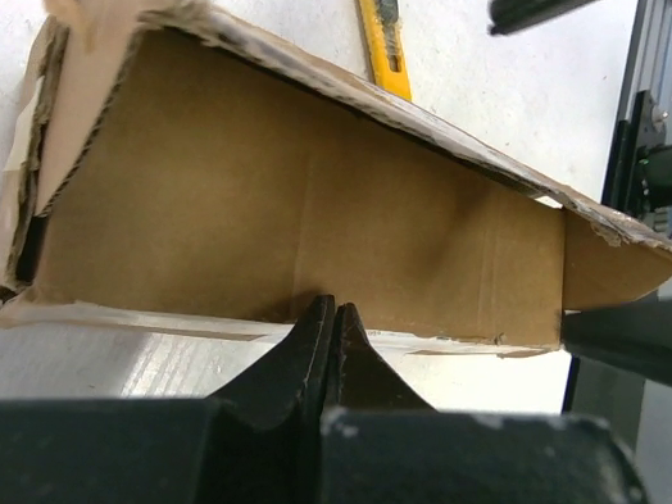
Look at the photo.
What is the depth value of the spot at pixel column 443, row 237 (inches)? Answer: I'd say 7.3 inches.
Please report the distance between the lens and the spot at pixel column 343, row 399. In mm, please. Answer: It's about 77 millimetres away.
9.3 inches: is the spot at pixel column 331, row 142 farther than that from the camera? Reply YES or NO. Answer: NO
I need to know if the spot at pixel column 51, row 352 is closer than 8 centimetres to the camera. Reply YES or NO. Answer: NO
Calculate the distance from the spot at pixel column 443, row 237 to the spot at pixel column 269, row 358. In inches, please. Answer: They're about 4.1 inches apart.
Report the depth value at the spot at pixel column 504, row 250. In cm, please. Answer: Its depth is about 20.6 centimetres.
